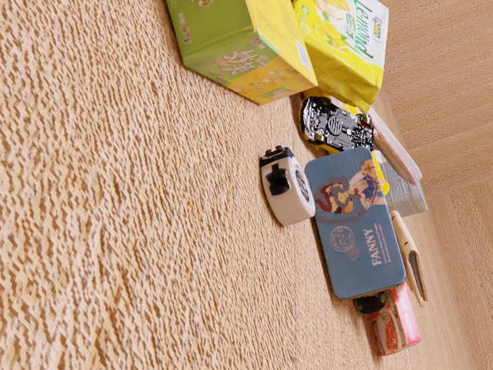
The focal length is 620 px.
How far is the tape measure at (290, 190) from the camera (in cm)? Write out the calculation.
Edges: (269, 149), (298, 222)
True size across the view ≈ 7.7 cm
Size in the image = √((298 − 269)² + (222 − 149)²) = 79 px
Depth = focal length × true size ÷ size in the image = 620 × 7.7 ÷ 79 = 60.4 cm
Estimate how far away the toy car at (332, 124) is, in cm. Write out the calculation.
Edges: (299, 112), (373, 145)
True size across the view ≈ 11.5 cm
Size in the image = √((373 − 299)² + (145 − 112)²) = 81 px
Depth = focal length × true size ÷ size in the image = 620 × 11.5 ÷ 81 = 88.0 cm
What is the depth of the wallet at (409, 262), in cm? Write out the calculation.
Edges: (398, 211), (423, 306)
True size across the view ≈ 12.4 cm
Size in the image = √((423 − 398)² + (306 − 211)²) = 98 px
Depth = focal length × true size ÷ size in the image = 620 × 12.4 ÷ 98 = 78.4 cm
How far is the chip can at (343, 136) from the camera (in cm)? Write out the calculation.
Edges: (299, 122), (389, 185)
True size across the view ≈ 17.0 cm
Size in the image = √((389 − 299)² + (185 − 122)²) = 110 px
Depth = focal length × true size ÷ size in the image = 620 × 17.0 ÷ 110 = 95.8 cm
